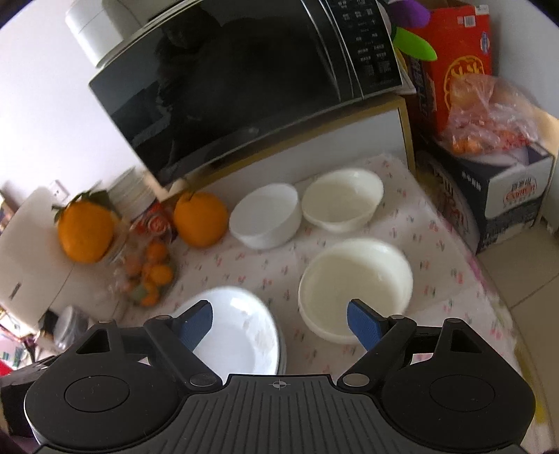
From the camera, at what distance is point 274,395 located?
2.06 inches

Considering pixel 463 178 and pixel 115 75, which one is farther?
pixel 463 178

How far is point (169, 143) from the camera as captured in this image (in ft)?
1.21

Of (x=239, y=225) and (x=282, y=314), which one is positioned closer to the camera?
(x=282, y=314)

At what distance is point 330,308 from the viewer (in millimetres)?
282

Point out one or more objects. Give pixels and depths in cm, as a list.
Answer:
- white bowl (266, 220): 42.1 cm

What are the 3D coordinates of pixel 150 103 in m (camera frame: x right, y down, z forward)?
(-0.197, -0.210, 0.320)

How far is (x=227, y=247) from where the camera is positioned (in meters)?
0.43

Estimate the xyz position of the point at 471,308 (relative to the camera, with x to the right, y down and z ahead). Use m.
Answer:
(0.195, 0.068, 0.207)

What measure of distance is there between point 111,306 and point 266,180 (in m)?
0.38

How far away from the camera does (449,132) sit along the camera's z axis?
46.8cm

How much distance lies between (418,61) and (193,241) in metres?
0.60

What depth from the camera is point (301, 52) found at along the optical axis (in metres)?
0.30

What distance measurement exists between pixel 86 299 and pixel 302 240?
380 mm

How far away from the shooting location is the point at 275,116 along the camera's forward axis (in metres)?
0.36

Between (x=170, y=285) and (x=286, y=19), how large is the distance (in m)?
0.46

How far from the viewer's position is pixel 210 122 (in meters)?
0.36
